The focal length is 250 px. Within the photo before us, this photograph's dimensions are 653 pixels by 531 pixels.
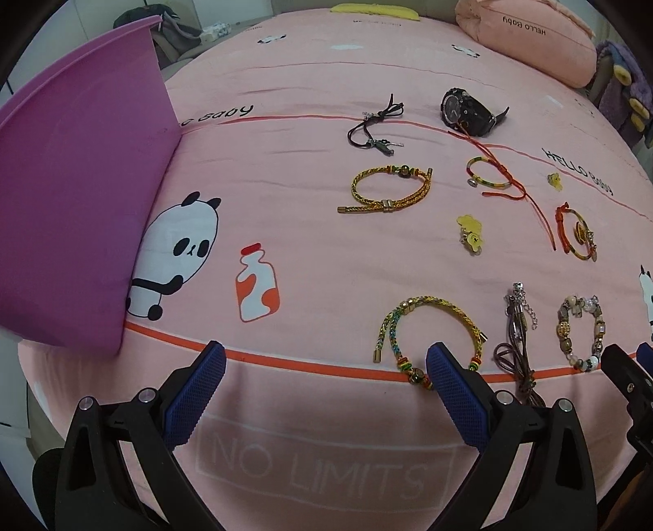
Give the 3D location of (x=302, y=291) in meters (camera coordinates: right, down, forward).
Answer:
(-0.015, 0.011, 0.151)

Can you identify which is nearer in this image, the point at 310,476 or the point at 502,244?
the point at 310,476

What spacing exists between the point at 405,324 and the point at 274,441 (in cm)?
10.1

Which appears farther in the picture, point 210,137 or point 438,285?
point 210,137

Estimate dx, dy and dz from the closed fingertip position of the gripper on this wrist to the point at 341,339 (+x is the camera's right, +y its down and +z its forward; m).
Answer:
(0.009, 0.002, 0.007)

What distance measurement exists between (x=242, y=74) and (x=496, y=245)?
1.608 feet

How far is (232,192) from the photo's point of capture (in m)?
0.193

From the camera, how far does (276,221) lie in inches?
6.92

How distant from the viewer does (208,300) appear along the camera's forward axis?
15.4 centimetres

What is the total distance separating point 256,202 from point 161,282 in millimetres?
98

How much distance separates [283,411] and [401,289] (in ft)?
0.326

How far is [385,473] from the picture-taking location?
10.1cm

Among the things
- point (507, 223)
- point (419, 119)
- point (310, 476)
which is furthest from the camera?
point (419, 119)

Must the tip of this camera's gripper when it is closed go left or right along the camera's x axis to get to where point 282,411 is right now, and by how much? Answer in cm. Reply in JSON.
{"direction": "left", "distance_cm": 2.5}

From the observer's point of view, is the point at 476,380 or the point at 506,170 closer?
the point at 476,380

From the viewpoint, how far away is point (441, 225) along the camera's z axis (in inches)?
6.50

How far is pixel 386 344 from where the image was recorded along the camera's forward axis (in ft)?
0.440

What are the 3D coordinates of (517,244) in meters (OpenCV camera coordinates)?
(0.150, -0.022, 0.154)

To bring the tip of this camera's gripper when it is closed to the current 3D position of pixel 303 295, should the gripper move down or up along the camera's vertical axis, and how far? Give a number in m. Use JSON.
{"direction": "up", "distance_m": 0.021}

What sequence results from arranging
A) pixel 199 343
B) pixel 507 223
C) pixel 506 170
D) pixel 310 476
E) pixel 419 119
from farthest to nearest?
1. pixel 419 119
2. pixel 506 170
3. pixel 507 223
4. pixel 199 343
5. pixel 310 476

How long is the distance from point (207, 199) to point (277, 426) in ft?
0.603

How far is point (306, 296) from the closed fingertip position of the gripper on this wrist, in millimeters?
31

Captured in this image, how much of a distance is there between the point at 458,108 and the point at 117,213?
1.166ft

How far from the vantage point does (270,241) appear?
169mm

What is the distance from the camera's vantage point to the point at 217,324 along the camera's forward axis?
0.146 meters

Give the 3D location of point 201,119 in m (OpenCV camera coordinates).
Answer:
(-0.170, -0.209, 0.263)

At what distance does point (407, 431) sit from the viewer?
111 millimetres
